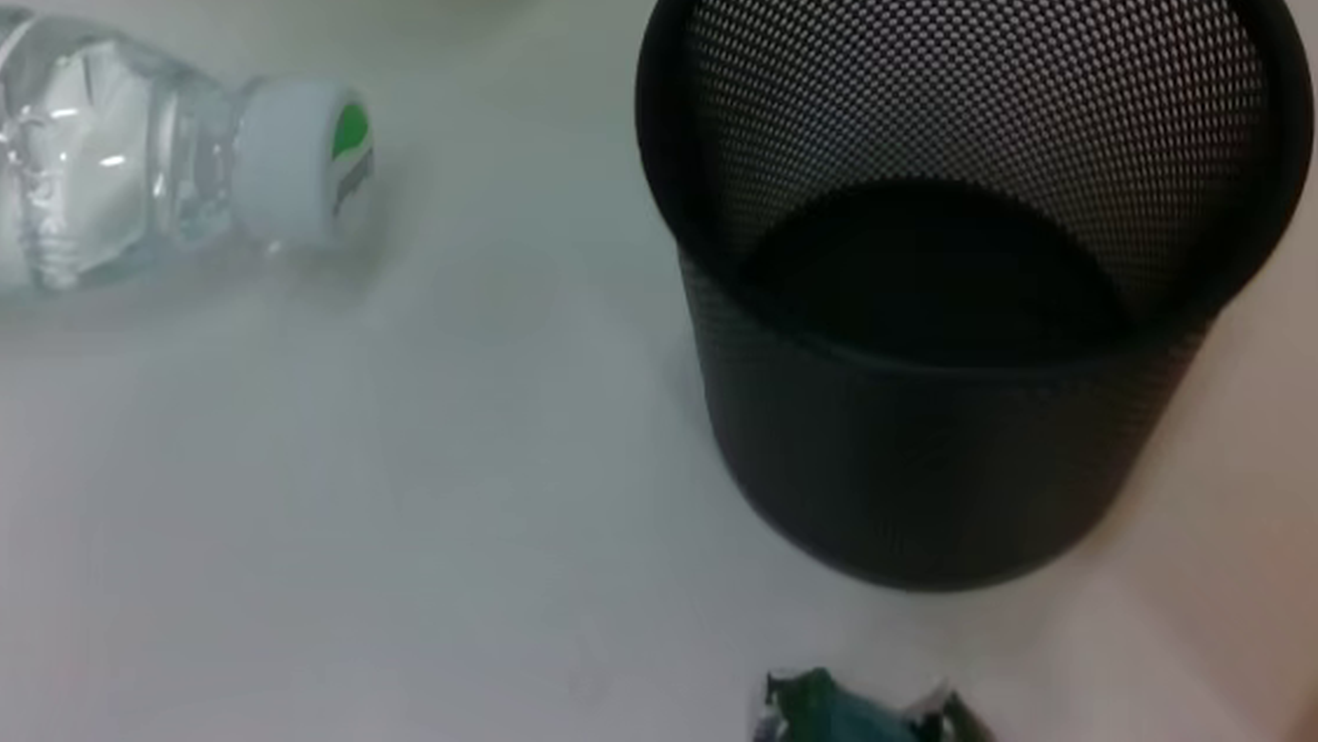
How wide is the bottle cap, so I know how far to open the claw?
A: 1.1in
B: 1.8in
A
What depth would a depth sensor at the camera report for the pen holder?
A: 10.9in
B: 22.3in
C: 5.3in
A
